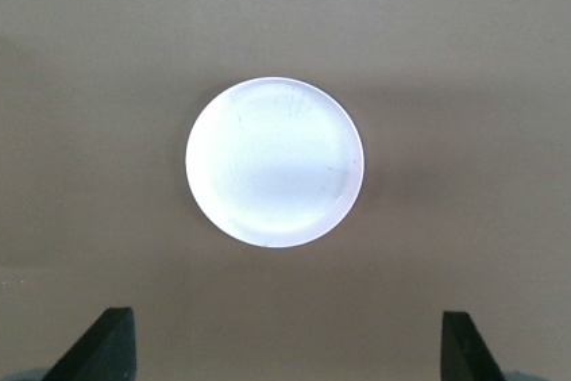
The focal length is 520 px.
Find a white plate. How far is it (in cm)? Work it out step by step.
Location: (276, 154)
Endpoints: (186, 162), (363, 162)
Apparent size = 363 - 186 = 177 px
Actual size ≈ 18.5 cm
Depth = focal length × actual size / apparent size = 520 × 18.5 / 177 = 54.4 cm
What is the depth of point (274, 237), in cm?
56.9
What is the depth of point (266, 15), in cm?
52.7
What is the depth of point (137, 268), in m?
0.588
